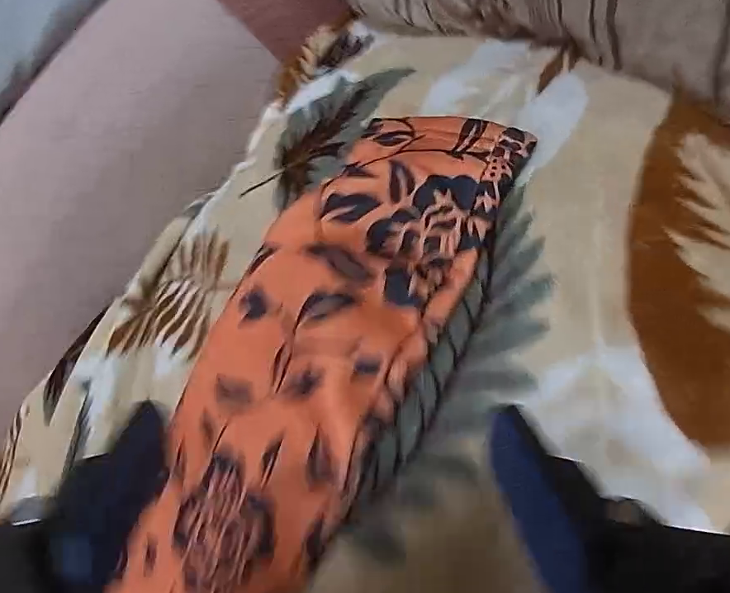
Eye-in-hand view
Which sits further from the lens, the sleeve at <355, 314> or pixel <55, 85>? Format: JSON
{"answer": "pixel <55, 85>"}

Estimate the distance between the camera and pixel <215, 21>. [m] Format: JSON
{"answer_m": 0.422}

Is pixel <135, 372> nearer to the point the photo was taken from than pixel <402, 428>? Format: JSON
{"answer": false}

